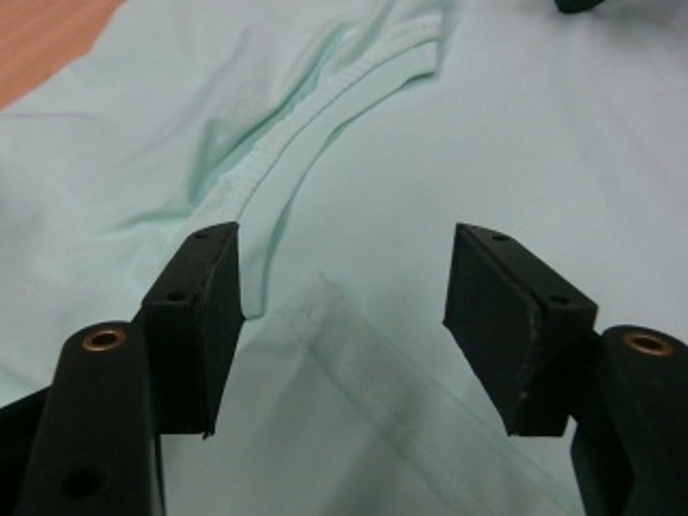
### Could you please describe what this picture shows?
Two black gripper fingers are held apart over a pale mint-green piece of fabric with stitched edges, with a bit of brown wood-like surface visible in the top left corner.

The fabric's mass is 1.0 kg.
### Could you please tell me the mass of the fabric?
The fabric's mass is 1.0 kg.

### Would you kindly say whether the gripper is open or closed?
It is open.

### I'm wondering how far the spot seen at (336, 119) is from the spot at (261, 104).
32 mm

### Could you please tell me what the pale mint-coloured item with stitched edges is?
It is a piece of fabric that looks like a garment.

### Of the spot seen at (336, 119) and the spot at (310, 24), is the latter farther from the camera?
Yes

